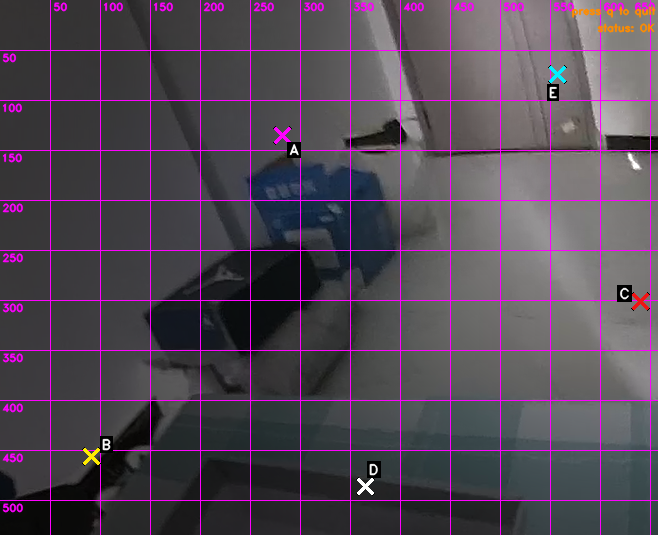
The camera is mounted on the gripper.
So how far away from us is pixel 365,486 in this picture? 0.8 feet
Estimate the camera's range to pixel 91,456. 3.3 feet
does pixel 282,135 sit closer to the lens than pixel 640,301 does no
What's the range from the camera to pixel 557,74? 6.7 feet
